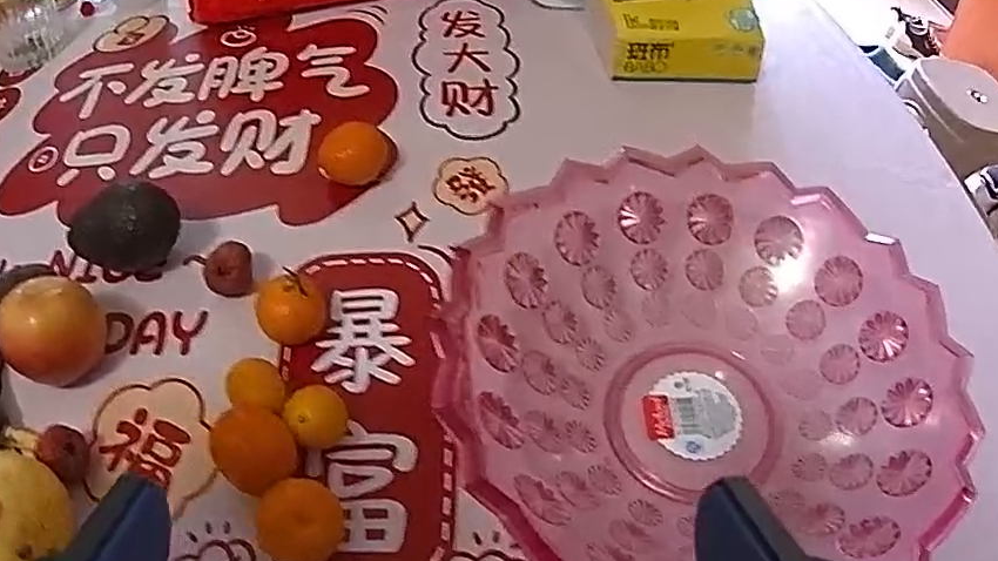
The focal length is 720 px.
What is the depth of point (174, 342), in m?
0.402
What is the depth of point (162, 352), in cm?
39.7
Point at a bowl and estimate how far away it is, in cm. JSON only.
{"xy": [712, 379], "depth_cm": 37.0}
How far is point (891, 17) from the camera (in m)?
2.034
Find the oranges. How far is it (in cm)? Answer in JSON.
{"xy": [261, 443], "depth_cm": 31.9}
